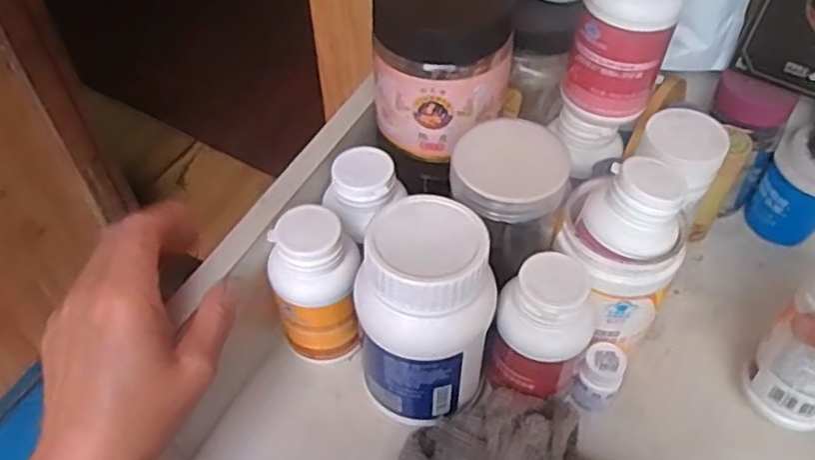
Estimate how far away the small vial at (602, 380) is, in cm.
40.8
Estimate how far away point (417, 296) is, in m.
0.342
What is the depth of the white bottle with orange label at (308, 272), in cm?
40.7
